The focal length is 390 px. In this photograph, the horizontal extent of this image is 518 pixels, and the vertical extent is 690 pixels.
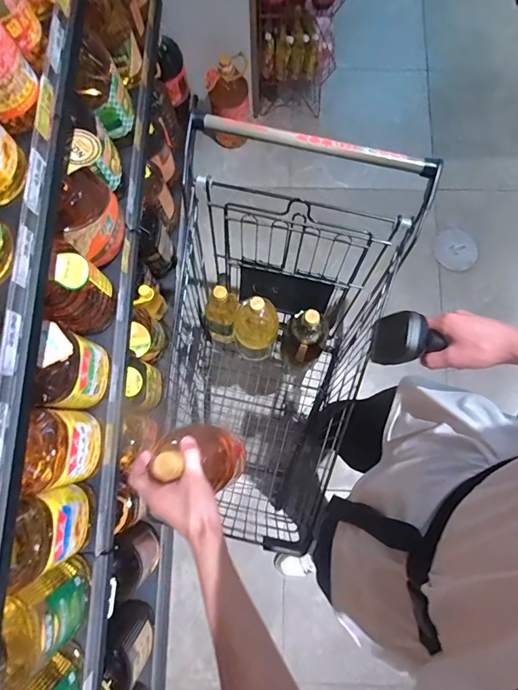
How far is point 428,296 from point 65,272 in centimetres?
128.5

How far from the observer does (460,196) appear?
1511 millimetres

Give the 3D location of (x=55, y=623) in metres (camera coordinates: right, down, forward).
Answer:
(-0.360, 0.493, 0.694)

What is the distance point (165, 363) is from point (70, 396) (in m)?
0.532

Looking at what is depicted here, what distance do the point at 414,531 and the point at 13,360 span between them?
1.865ft

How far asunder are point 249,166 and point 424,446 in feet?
4.482

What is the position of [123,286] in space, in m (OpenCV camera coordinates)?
(-0.343, -0.148, 0.992)

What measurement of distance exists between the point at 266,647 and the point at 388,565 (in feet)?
0.518

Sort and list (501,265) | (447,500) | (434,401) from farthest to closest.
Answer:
1. (501,265)
2. (434,401)
3. (447,500)

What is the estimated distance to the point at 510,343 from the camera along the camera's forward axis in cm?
44.9

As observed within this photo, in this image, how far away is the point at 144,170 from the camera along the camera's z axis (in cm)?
108.2

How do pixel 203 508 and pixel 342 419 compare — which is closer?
pixel 203 508

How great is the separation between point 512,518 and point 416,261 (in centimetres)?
133.6

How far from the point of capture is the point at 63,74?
2.185 feet

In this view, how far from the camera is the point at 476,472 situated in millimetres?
427

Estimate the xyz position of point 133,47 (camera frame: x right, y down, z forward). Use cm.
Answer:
(-33.0, -78.6, 103.6)

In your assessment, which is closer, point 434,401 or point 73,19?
point 434,401

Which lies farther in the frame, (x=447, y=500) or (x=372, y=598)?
(x=372, y=598)

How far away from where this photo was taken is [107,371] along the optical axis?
2.948ft

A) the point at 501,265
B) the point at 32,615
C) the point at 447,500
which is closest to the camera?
the point at 447,500

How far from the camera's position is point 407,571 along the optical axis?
0.419m

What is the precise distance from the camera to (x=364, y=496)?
548 millimetres

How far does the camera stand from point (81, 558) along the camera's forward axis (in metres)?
0.851
